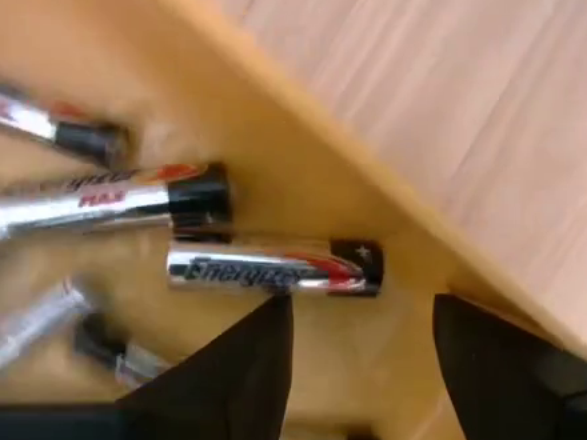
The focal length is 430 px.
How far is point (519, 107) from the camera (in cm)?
11.5
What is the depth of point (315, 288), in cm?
10.6
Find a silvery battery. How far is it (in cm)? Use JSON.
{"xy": [175, 195], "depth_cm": 9.7}
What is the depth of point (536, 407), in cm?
6.3
